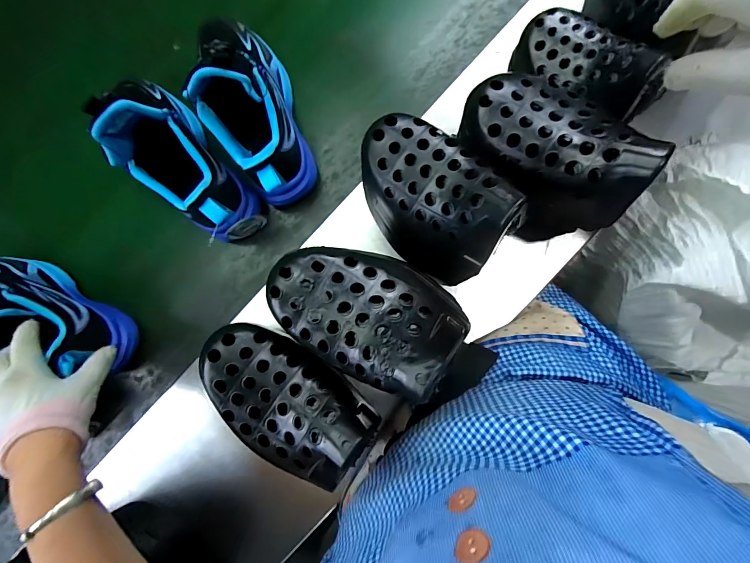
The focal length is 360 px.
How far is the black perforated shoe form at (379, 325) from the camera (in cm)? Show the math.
Opposite edges: (275, 263), (450, 363)
True span parallel to the image plane ≈ 13.9 cm
Span in the image = sqrt((450 - 275)^2 + (363 - 263)^2) = 202 px
Distance = focal length * true span / span in the image = 360 * 13.9 / 202 = 24.8 cm
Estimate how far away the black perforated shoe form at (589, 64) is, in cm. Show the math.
Opposite edges: (523, 32), (661, 93)
True span parallel to the image plane ≈ 14.7 cm
Span in the image = sqrt((661 - 523)^2 + (93 - 32)^2) = 151 px
Distance = focal length * true span / span in the image = 360 * 14.7 / 151 = 35.0 cm
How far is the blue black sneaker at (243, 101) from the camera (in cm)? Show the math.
Opposite edges: (198, 32), (314, 188)
True span parallel to the image plane ≈ 21.1 cm
Span in the image = sqrt((314 - 198)^2 + (188 - 32)^2) = 194 px
Distance = focal length * true span / span in the image = 360 * 21.1 / 194 = 39.2 cm
